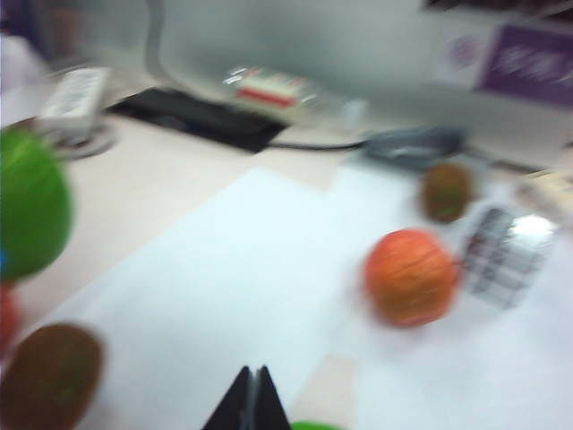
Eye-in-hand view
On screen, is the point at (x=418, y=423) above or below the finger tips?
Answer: below
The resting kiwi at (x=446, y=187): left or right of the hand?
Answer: right
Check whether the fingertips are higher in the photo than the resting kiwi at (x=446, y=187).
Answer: no
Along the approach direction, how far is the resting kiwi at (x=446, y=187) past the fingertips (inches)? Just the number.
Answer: 12.5
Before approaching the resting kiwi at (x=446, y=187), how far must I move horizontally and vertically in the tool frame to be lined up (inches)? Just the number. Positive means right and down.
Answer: [6.4, 4.6]
